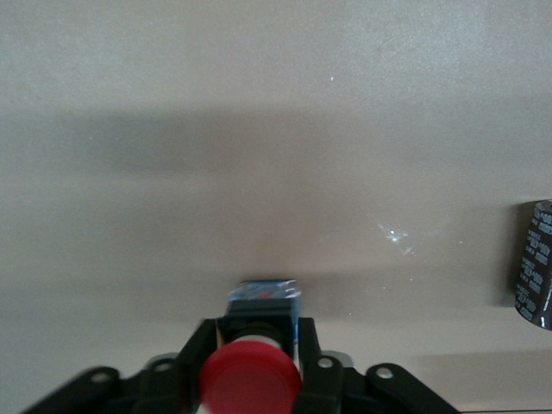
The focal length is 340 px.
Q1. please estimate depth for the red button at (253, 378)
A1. 11.9 centimetres

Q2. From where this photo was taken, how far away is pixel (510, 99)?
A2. 15.4 centimetres

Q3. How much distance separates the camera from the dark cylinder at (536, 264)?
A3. 16.8 centimetres

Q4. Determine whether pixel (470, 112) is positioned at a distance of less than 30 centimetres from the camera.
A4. Yes

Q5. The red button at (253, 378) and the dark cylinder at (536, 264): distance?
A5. 15.1 centimetres

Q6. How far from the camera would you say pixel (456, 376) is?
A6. 21.0 centimetres

